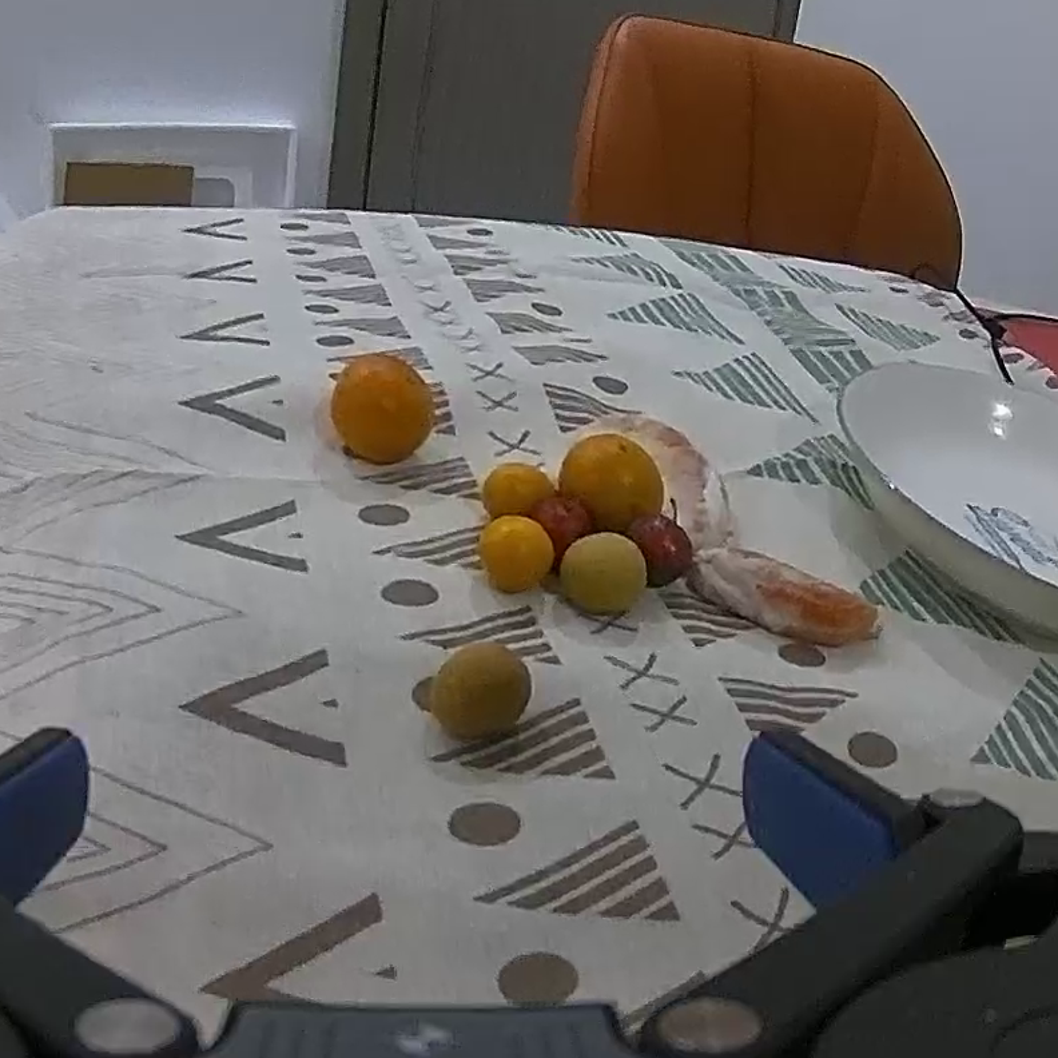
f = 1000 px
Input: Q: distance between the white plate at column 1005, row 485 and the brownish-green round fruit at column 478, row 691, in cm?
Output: 32.4cm
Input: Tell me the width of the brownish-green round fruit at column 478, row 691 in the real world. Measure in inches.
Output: 1.0in
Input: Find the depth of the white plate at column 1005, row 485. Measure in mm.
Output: 429mm
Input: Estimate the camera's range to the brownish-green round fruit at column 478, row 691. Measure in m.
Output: 0.262m
